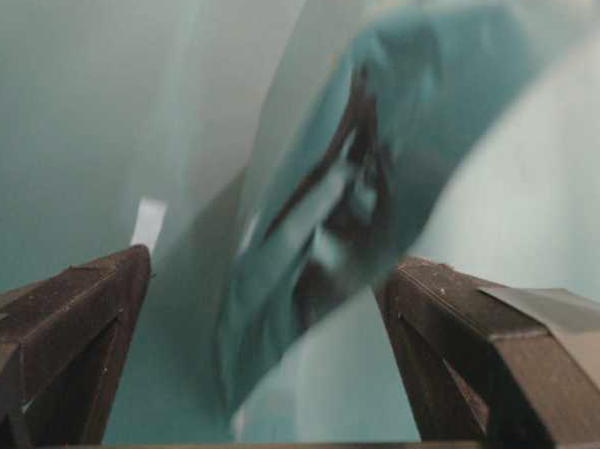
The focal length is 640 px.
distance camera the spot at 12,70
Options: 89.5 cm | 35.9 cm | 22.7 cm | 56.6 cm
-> 22.7 cm
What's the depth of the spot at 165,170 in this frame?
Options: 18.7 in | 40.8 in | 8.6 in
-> 8.6 in
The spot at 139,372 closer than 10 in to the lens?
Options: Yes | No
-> Yes
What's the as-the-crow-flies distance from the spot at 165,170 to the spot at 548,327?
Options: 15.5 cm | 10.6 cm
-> 15.5 cm
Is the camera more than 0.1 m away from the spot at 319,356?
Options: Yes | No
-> Yes
